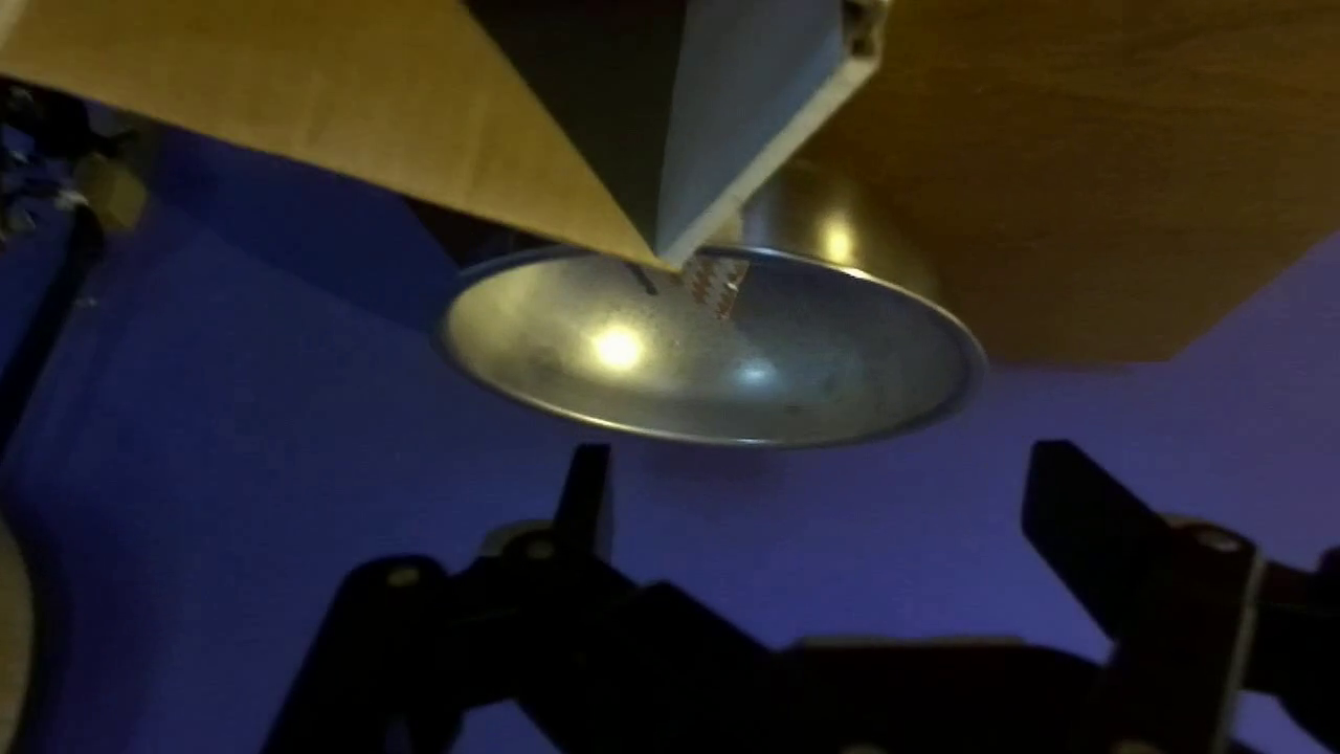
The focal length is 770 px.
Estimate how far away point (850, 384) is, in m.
0.33
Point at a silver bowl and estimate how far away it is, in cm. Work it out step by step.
Pixel: (793, 347)
Edge pixels: (511, 397), (932, 274)
Size in the image = sqrt((932 - 511)**2 + (397 - 274)**2) = 439 px
Real size ~ 17.2 cm
Depth = focal length * real size / size in the image = 770 * 17.2 / 439 = 30.2 cm
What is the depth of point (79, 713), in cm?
42.4
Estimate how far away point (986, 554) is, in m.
0.41
